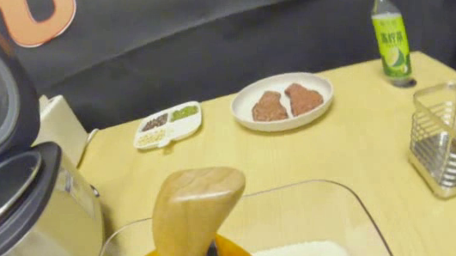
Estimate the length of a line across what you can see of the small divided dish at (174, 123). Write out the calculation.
Physical size ~ 16.7 cm
Edge pixels: (134, 140), (201, 113)
Size in the image = sqrt((201 - 134)**2 + (140 - 113)**2) = 72 px
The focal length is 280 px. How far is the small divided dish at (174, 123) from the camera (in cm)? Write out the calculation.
Distance from the camera = focal length * physical size / size in the image = 280 * 16.7 / 72 = 64.9 cm
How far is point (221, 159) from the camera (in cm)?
45.7
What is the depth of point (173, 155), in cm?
52.1
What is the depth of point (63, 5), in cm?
70.2
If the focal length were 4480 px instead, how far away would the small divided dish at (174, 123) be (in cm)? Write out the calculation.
Distance from the camera = focal length * physical size / size in the image = 4480 * 16.7 / 72 = 1039.1 cm
